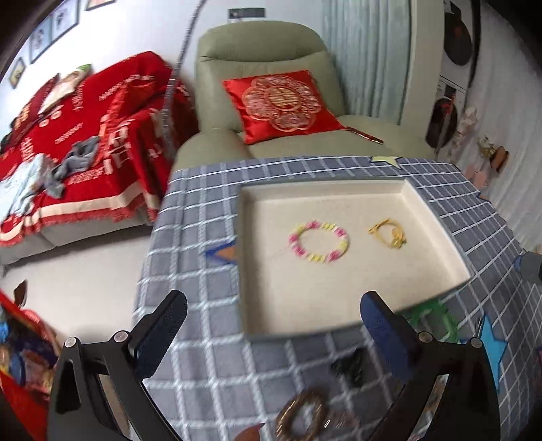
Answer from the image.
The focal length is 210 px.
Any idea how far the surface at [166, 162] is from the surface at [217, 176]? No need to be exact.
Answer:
43 cm
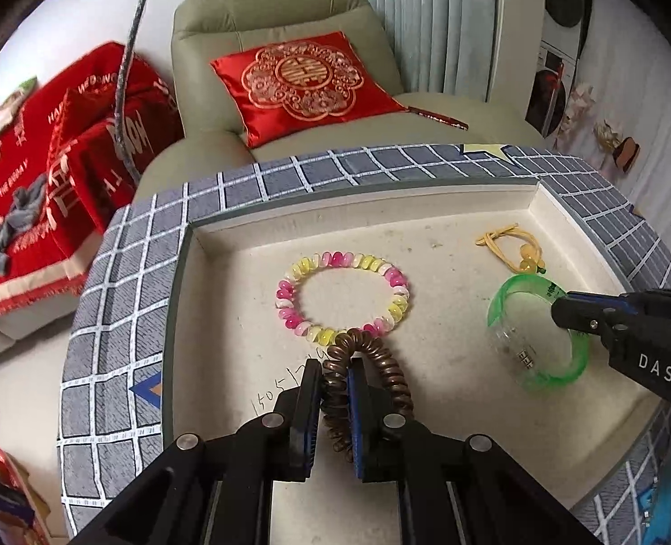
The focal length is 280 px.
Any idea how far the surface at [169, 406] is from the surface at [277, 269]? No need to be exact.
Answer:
10 cm
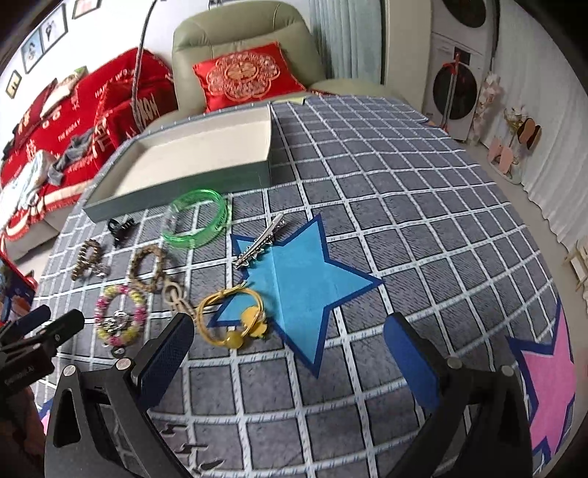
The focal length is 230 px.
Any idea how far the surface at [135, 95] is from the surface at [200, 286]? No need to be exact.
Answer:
88 cm
